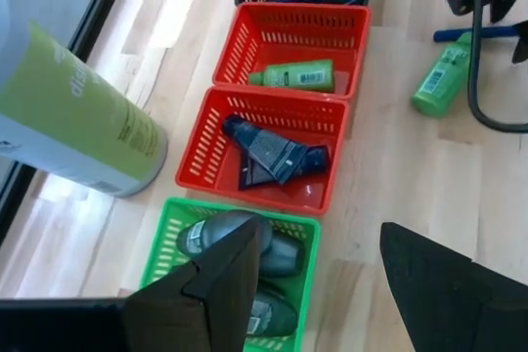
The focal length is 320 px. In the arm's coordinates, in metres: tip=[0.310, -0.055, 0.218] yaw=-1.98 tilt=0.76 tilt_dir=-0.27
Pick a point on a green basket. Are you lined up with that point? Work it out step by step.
Green basket: at (186, 211)
Going straight down, the gripper lands at: (333, 284)
Offset right in the picture ≈ -0.139 m
Offset up in the picture ≈ 0.067 m
Picture right, in the arm's axes = (cos(yaw), sin(yaw)) = (cos(-1.98), sin(-1.98)) = (-0.398, -0.917)
Picture up, in the arm's axes = (-sin(yaw), cos(yaw)) = (0.917, -0.398)
Move = offset right · picture right + offset up · picture up = -0.139 · (-0.398, -0.917) + 0.067 · (0.917, -0.398) = (0.117, 0.101) m
Target = tip + move = (0.310, -0.055) + (0.117, 0.101) = (0.427, 0.046) m
Length of the move = √(0.117² + 0.101²) = 0.155 m
Lined up (within 0.02 m)? 0.155 ≥ 0.02, so no
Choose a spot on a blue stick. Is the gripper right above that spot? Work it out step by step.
Blue stick: at (501, 30)
Going straight down, the gripper lands at: (333, 284)
Offset right in the picture ≈ 0.200 m
Offset up in the picture ≈ 0.259 m
Picture right, in the arm's axes = (cos(yaw), sin(yaw)) = (cos(-1.98), sin(-1.98)) = (-0.398, -0.917)
Picture up, in the arm's axes = (-sin(yaw), cos(yaw)) = (0.917, -0.398)
Move = offset right · picture right + offset up · picture up = 0.200 · (-0.398, -0.917) + 0.259 · (0.917, -0.398) = (0.158, -0.286) m
Target = tip + move = (0.310, -0.055) + (0.158, -0.286) = (0.468, -0.341) m
Length of the move = √(0.158² + (-0.286)²) = 0.327 m
Lined up (within 0.02 m)? 0.327 ≥ 0.02, so no
